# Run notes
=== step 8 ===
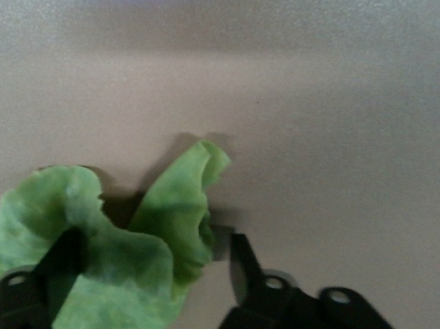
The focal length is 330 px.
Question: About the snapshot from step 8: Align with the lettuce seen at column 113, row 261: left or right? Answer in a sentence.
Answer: The lettuce seen at column 113, row 261 is positioned to the gripper's left.

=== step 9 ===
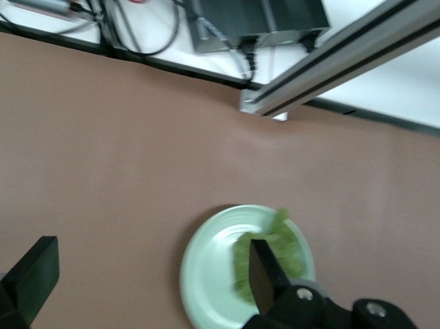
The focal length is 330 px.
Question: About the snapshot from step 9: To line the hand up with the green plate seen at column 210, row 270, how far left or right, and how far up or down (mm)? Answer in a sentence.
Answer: The horizontal and vertical correction to target the green plate seen at column 210, row 270 is 60 millimeters to the right and 162 millimeters down.

